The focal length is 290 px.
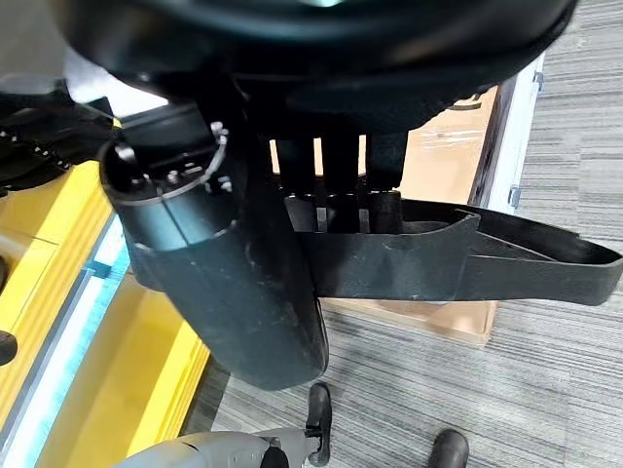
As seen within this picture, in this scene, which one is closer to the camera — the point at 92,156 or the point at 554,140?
the point at 92,156

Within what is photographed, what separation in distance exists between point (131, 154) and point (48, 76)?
0.048 m

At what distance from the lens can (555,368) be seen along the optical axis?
0.614 metres

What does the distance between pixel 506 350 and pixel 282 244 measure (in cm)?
77.4

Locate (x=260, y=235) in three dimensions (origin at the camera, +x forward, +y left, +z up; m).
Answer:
(0.075, 0.013, 0.002)

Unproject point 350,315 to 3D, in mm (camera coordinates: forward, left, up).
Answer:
(864, -118, -214)

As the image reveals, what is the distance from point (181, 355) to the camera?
75.1 cm

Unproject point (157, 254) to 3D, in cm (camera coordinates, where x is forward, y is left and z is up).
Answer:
(6.8, 3.6, -0.3)

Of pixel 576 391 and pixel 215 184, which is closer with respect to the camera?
pixel 215 184

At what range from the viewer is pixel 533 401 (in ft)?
1.997

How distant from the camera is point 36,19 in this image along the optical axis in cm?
6.8

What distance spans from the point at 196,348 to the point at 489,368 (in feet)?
2.291

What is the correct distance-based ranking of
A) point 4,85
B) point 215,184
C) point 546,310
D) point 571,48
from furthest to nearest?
point 571,48
point 546,310
point 4,85
point 215,184

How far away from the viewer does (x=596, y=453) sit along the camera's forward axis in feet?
1.757

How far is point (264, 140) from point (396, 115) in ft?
0.108

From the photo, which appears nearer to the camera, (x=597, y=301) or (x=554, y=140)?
(x=597, y=301)

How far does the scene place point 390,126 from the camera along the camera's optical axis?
7.3 cm

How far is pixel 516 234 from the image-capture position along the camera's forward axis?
0.180m

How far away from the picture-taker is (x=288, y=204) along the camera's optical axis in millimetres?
110

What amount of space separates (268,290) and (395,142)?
60mm

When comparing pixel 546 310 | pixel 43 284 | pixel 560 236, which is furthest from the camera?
pixel 546 310
